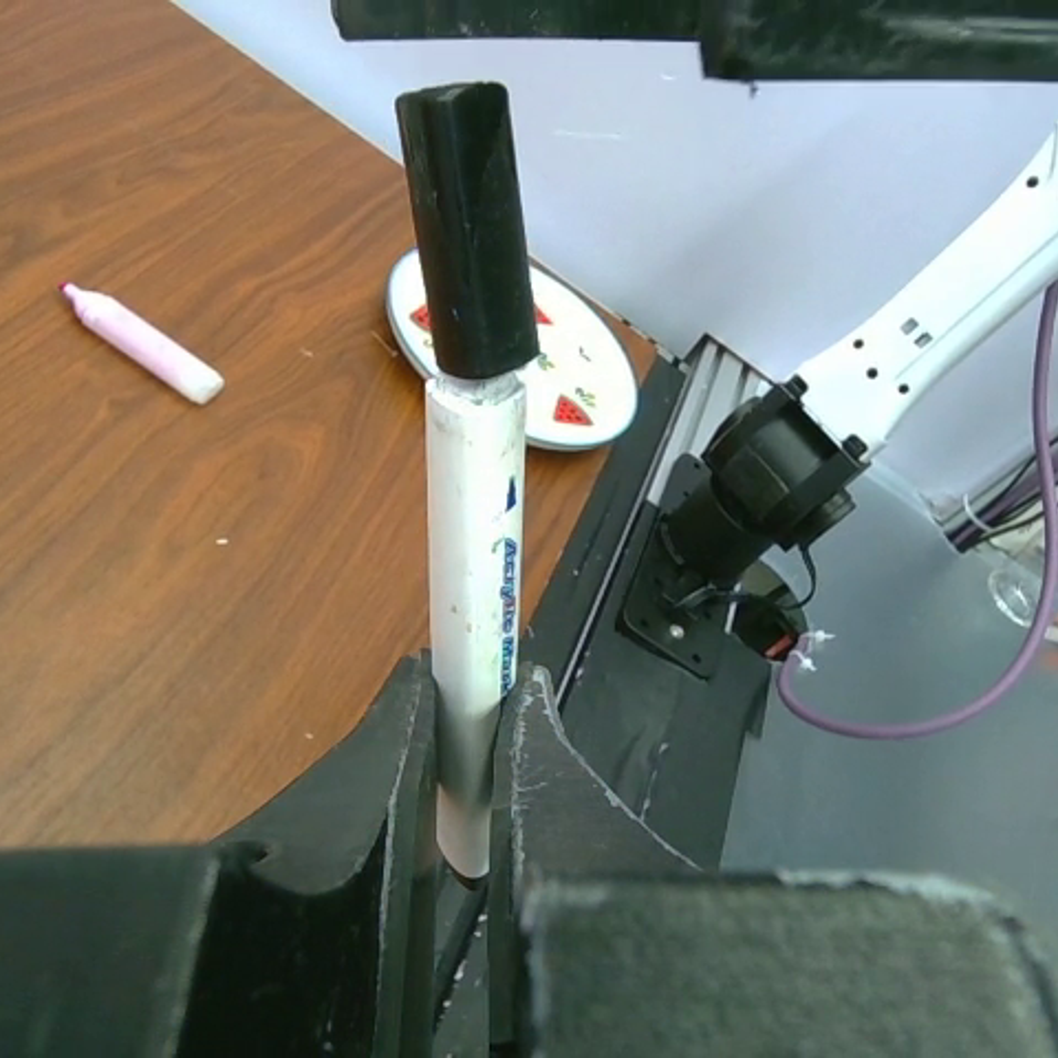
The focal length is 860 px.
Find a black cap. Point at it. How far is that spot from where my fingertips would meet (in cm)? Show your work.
Where the fingertips would meet: at (473, 678), depth: about 14.8 cm
Black cap: at (455, 126), depth: about 8.6 cm
Ahead = object depth - fingertip depth = 8.6 - 14.8 = -6.2 cm
Right of the fingertips: about 0.2 cm
Down from the fingertips: about -6.6 cm
Distance = sqrt(ahead^2 + right^2 + down^2) = sqrt((-6.2)^2 + 0.2^2 + (-6.6)^2) = 9.1 cm
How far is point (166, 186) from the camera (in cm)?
57.9
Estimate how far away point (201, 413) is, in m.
0.478
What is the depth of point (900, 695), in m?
0.626
